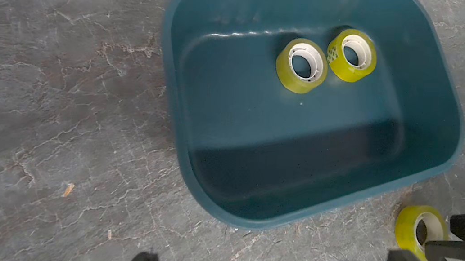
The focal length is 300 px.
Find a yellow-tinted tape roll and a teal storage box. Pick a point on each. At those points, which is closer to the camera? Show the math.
Yellow-tinted tape roll: pixel (353, 37), depth ≈ 31.1 cm
Teal storage box: pixel (281, 156), depth ≈ 26.3 cm
Compare the depths: 26.3 < 31.1
Closer: teal storage box
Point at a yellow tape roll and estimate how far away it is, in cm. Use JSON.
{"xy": [416, 214], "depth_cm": 28.7}
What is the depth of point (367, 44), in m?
0.312
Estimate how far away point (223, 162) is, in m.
0.243
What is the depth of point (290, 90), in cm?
28.3
